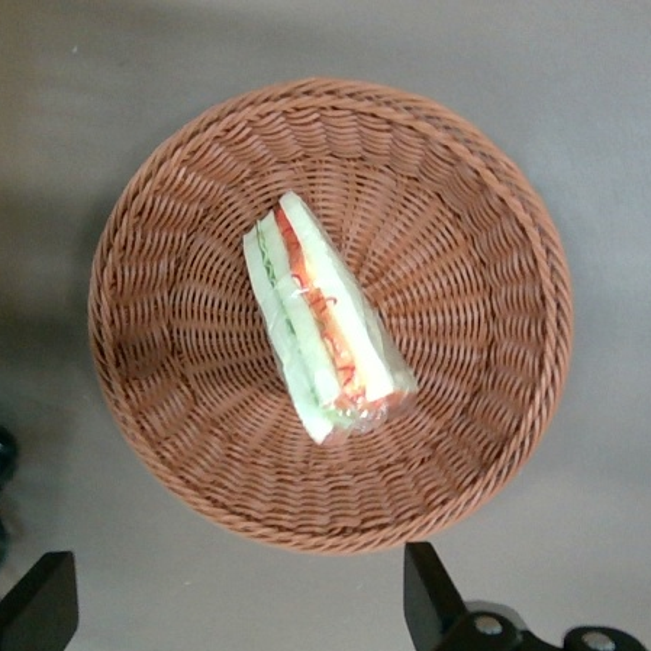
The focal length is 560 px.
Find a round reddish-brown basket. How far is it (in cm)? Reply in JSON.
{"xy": [480, 218], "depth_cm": 33.9}
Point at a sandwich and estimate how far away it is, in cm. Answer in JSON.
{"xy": [324, 324], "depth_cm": 28.9}
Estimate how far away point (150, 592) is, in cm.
46.5
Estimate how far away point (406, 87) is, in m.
0.349
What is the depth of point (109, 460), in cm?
43.4
